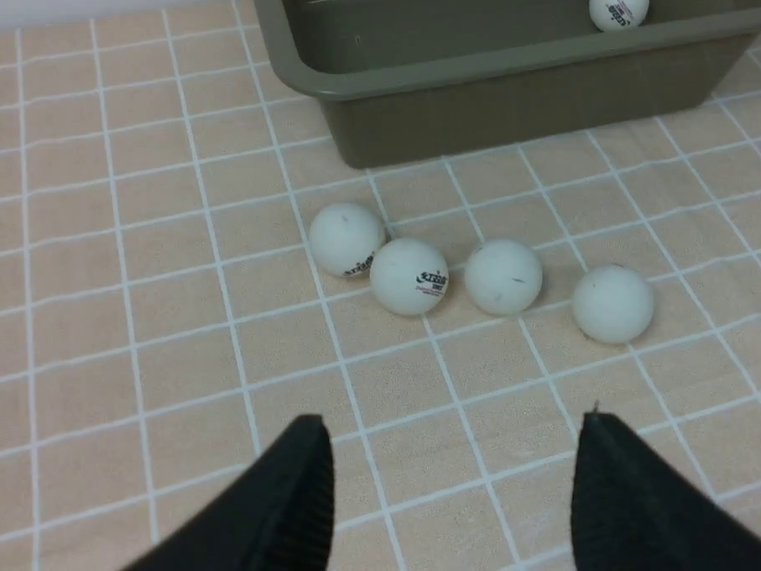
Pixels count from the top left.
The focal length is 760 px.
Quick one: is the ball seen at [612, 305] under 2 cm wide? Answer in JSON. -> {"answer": false}
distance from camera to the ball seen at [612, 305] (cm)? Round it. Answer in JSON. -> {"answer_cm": 36}
